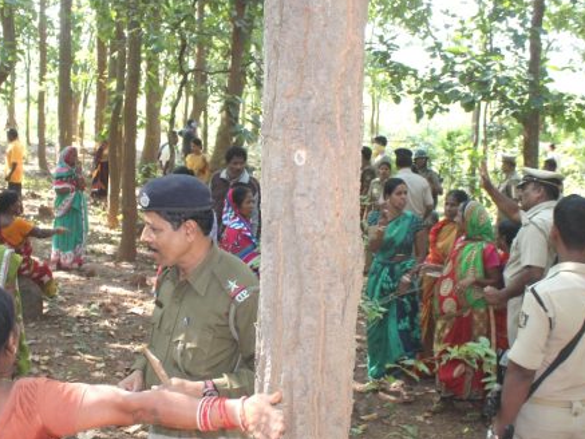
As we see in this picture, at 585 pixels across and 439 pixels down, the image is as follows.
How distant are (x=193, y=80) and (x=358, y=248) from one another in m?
12.1

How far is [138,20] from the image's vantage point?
9.14 m

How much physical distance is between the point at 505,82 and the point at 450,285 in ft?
6.86

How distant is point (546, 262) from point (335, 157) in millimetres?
3737

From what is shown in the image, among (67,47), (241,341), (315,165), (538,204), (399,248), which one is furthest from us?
(67,47)

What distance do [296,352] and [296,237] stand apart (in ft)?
0.90

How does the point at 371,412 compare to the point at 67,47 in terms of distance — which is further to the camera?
the point at 67,47

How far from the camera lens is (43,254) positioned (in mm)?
10815

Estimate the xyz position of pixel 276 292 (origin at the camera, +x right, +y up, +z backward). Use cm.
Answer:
(-4, -17, -173)

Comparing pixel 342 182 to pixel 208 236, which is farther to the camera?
pixel 208 236

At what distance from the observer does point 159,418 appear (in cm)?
203

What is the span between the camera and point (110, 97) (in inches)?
436

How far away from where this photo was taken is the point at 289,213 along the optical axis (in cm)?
168

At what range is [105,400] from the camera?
6.63 ft

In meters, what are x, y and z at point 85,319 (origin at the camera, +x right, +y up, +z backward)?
(-2.24, -1.08, -7.77)

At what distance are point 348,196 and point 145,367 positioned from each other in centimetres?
171

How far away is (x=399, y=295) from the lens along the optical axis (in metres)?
6.43

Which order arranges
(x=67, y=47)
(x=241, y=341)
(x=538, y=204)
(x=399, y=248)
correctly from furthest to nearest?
(x=67, y=47) → (x=399, y=248) → (x=538, y=204) → (x=241, y=341)

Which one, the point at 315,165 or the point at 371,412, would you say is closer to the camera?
the point at 315,165

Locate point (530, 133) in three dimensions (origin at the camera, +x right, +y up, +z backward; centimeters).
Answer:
(284, 103, -909)

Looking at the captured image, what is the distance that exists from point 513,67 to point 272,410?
242 inches

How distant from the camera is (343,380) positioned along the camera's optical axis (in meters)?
1.78

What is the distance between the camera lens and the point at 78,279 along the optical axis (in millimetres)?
9400
